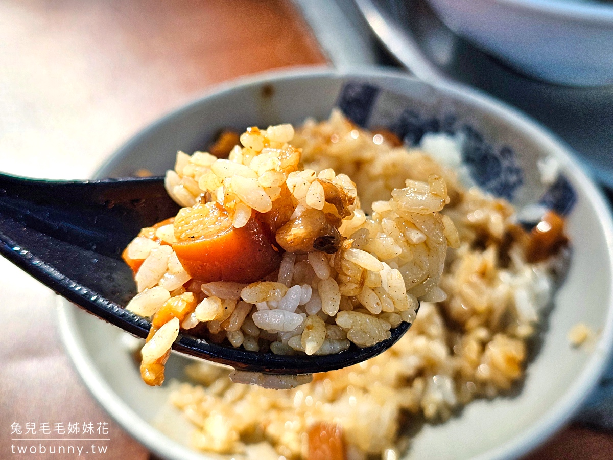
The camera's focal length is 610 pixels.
**Question:** Estimate depth: the scoop of rice at (311, 239).
**Answer:** 8.7 cm

**Question:** How far off is point (60, 246) from whoever took this picture?
**Answer:** 9.8 cm

**Question:** Give me the depth of point (311, 217).
**Answer:** 8.8 cm

**Question:** Camera-to-point (84, 250) range?
**Answer:** 10.1 cm

**Question:** the depth at point (251, 266)?
**Answer:** 9.1 cm

